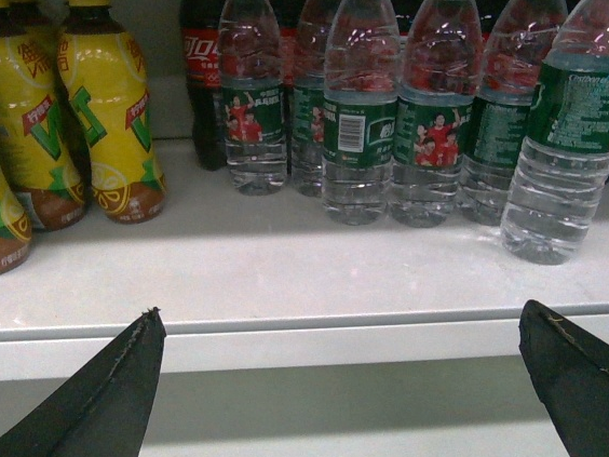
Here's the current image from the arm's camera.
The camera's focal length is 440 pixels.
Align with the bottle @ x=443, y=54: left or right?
right
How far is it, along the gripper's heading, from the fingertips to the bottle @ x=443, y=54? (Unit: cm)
27.7
